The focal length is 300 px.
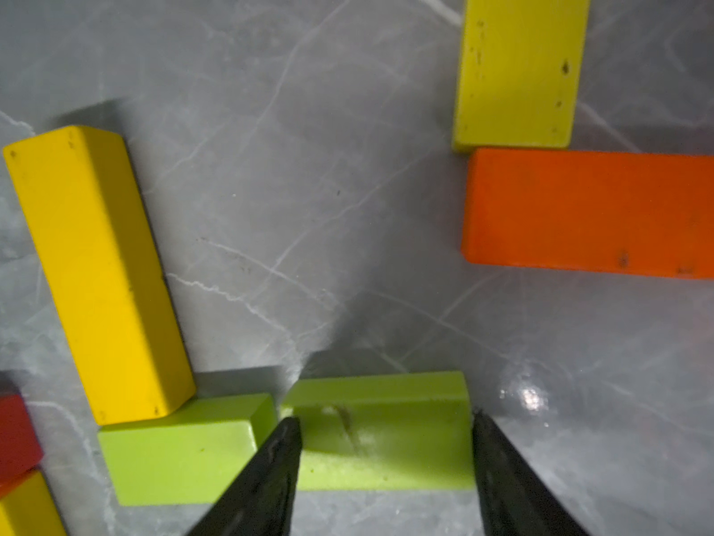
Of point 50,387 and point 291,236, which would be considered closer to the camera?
point 291,236

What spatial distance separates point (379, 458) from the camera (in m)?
0.090

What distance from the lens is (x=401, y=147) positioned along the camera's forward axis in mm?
92

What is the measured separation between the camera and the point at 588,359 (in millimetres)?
92

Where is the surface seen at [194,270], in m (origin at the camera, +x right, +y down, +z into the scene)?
(-0.058, 0.001, 0.111)

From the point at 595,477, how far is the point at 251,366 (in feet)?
0.410

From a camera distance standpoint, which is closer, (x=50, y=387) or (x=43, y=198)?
(x=43, y=198)

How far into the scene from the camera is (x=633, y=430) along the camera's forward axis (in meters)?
0.094

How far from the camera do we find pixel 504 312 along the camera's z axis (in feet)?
0.310

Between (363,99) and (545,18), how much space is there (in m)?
0.050

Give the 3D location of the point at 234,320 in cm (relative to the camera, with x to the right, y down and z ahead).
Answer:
(-4.4, 1.8, 11.2)

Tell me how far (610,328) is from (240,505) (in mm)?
112

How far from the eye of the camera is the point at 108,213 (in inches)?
3.84

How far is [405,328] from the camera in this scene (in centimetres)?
10.1

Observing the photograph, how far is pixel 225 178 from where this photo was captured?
0.338 feet

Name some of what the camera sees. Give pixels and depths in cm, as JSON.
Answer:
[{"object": "orange bar", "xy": [631, 213], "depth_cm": 7.2}, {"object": "yellow bar", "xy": [93, 274], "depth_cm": 10.1}, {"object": "green block", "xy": [381, 464], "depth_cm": 9.0}]
